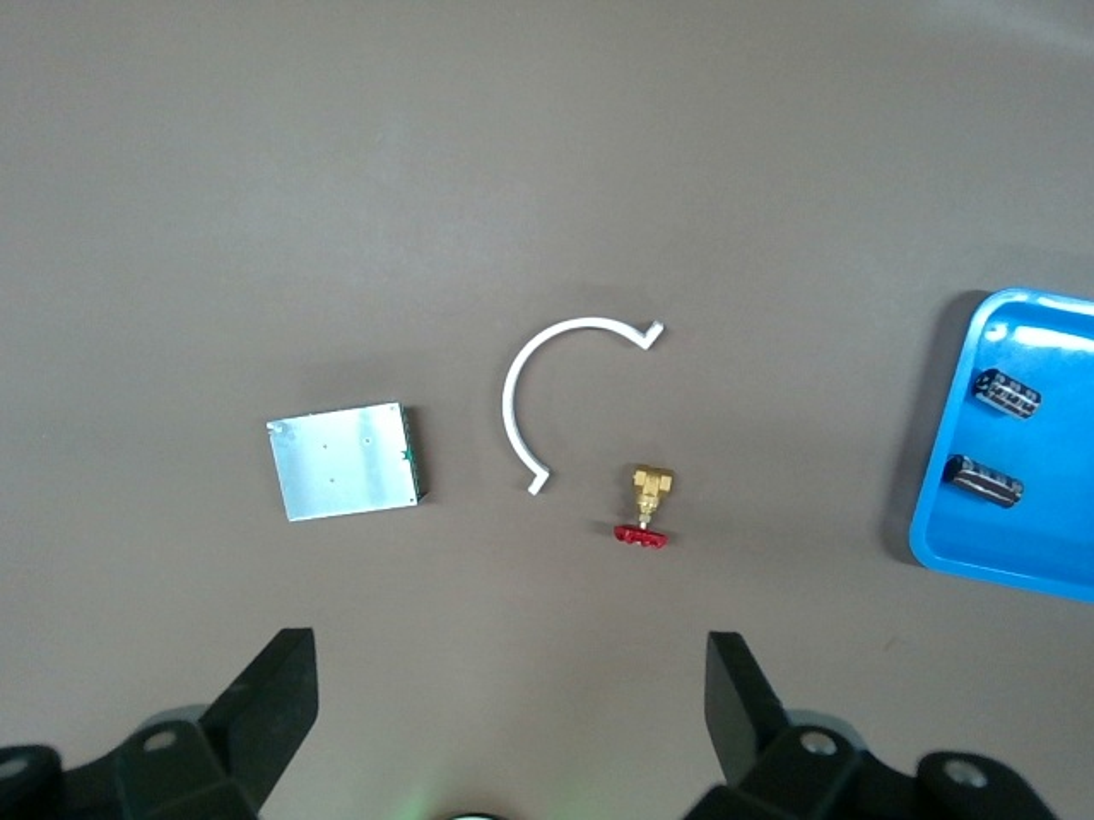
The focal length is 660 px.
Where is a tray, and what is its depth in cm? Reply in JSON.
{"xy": [1035, 545], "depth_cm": 62.6}
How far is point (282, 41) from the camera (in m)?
0.60
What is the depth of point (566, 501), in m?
0.65
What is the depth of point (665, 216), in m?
0.61
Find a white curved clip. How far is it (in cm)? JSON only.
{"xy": [590, 323], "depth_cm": 61.3}
